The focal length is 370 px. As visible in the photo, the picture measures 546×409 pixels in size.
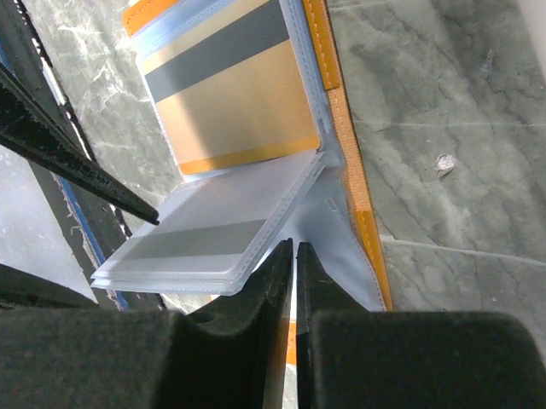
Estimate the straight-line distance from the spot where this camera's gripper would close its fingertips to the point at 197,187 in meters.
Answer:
0.051

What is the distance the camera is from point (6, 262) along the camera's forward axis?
0.603 metres

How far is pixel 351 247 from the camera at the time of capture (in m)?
0.134

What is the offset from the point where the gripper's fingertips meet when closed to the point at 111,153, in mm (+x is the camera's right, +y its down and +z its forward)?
(-113, -51, 100)

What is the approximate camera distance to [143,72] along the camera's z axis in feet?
0.563

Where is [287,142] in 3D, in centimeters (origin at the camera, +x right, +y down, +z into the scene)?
(0.5, -2.2, 13.3)

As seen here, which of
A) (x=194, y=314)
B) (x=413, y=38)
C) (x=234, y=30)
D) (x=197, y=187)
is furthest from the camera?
(x=197, y=187)

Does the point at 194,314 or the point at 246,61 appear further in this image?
the point at 246,61

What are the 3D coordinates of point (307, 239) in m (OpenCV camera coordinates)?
(0.014, 0.014, 0.147)

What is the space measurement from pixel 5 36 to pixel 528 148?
0.354 m

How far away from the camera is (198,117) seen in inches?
6.22

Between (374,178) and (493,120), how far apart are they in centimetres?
4.1

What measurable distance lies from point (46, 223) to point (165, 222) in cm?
29.7

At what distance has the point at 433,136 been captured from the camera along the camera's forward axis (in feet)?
0.348

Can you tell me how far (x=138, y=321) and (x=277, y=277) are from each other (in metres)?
0.070

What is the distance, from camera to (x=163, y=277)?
11.4cm

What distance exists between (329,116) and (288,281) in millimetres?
55

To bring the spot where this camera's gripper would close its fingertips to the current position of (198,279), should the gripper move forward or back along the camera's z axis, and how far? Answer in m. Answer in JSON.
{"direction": "back", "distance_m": 0.048}

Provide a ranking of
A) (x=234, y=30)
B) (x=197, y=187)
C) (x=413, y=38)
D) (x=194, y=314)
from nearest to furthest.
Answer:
(x=194, y=314) → (x=413, y=38) → (x=234, y=30) → (x=197, y=187)

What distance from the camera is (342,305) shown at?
0.082 meters

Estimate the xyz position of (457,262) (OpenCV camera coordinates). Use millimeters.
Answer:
(59, 19, 114)

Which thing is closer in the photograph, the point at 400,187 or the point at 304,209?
the point at 400,187

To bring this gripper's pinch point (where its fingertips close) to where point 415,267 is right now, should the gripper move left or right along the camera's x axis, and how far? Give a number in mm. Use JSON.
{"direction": "right", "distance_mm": 41}

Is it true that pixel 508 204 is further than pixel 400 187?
No

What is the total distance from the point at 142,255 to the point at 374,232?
82 millimetres

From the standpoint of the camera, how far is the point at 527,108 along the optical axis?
87 millimetres

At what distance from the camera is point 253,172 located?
143mm
